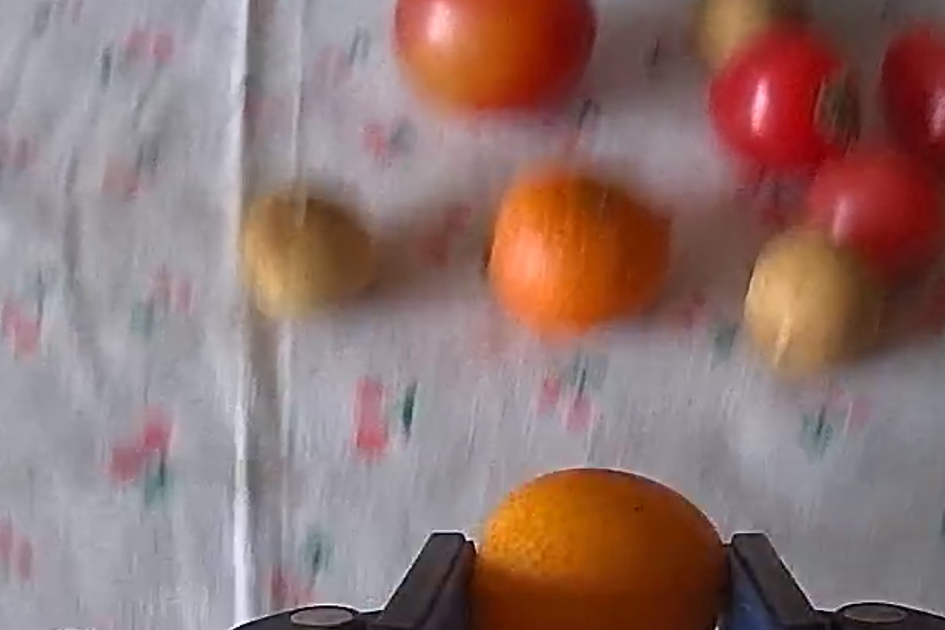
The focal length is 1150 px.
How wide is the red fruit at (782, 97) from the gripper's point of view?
It measures about 3.0 cm.

